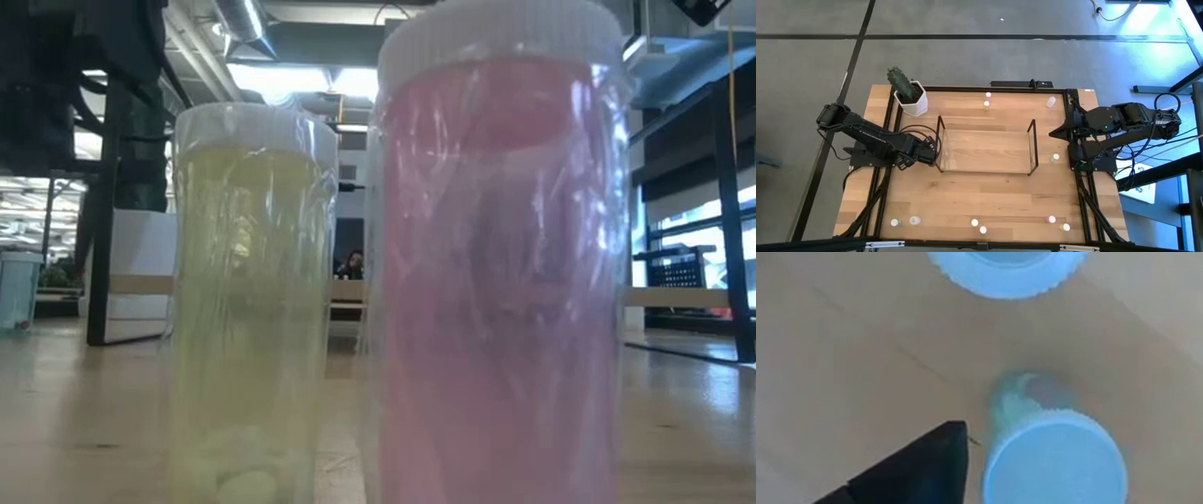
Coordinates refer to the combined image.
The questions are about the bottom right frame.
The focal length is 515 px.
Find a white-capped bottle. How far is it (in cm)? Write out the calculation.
Pixel: (1056, 484)
Edge pixels: (986, 459), (1127, 477)
Size in pixels = √((1127 − 986)² + (477 − 459)²) = 142 px
Actual size ≈ 2.6 cm
Depth = focal length × actual size / size in pixels = 515 × 2.6 / 142 = 9.4 cm
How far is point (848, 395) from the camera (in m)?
0.148
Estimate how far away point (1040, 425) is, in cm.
9.0
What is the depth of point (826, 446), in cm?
14.9
